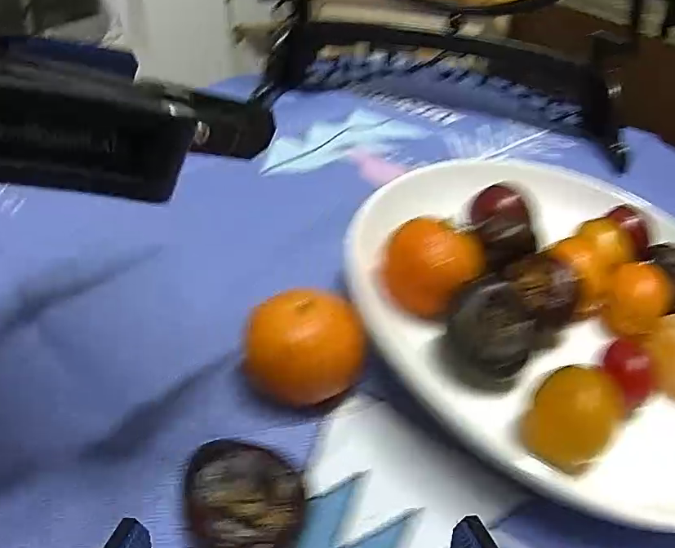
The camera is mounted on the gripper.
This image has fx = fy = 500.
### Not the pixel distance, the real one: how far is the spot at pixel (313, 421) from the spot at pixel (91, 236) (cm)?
approx 20.1 cm

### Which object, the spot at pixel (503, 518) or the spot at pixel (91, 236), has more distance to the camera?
Farther: the spot at pixel (91, 236)

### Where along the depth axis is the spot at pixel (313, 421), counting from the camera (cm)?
Roughly 18.7 cm.

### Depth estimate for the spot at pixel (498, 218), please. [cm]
About 23.7 cm from the camera.

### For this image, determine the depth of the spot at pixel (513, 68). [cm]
Maybe 49.7 cm.

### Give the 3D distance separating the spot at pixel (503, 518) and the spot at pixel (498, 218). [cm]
About 14.0 cm.

